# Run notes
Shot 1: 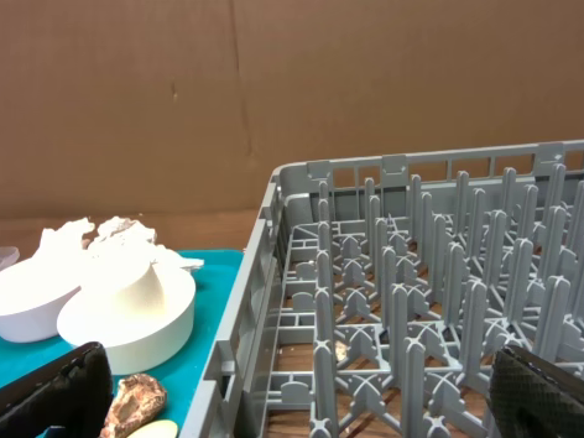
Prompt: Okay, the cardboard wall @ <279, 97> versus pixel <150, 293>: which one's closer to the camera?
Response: pixel <150, 293>

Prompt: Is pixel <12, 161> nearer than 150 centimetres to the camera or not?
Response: yep

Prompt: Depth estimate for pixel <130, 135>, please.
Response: 62.5 centimetres

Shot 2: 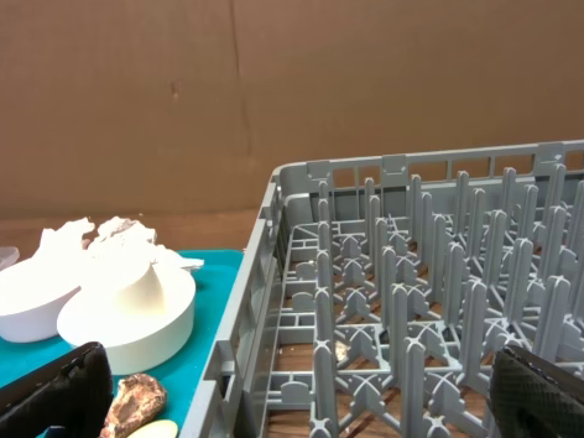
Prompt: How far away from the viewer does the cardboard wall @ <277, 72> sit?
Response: 55.2 centimetres

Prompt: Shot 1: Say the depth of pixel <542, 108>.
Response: 52.9 centimetres

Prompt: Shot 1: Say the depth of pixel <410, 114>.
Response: 55.5 centimetres

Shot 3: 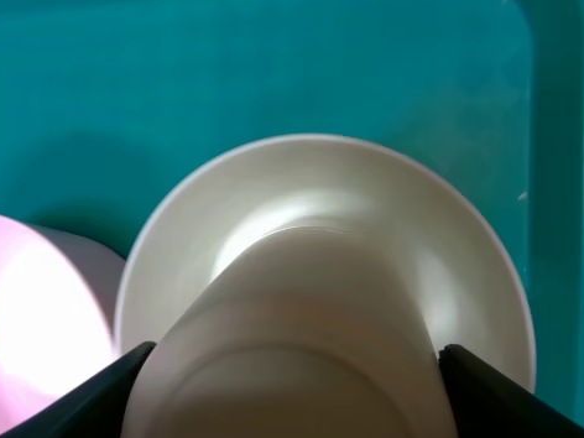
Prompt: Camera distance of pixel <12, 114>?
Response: 19.4 centimetres

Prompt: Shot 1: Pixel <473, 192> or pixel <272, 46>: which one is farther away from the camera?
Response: pixel <272, 46>

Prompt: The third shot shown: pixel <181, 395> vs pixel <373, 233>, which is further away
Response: pixel <373, 233>

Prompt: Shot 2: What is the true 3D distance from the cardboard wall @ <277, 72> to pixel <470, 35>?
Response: 25.4 centimetres

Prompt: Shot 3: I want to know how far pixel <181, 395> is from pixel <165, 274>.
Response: 6.8 centimetres

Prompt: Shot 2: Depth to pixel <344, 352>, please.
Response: 33.3 centimetres

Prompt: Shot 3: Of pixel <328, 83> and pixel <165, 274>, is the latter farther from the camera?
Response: nope

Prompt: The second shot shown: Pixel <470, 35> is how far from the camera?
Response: 50.2 centimetres

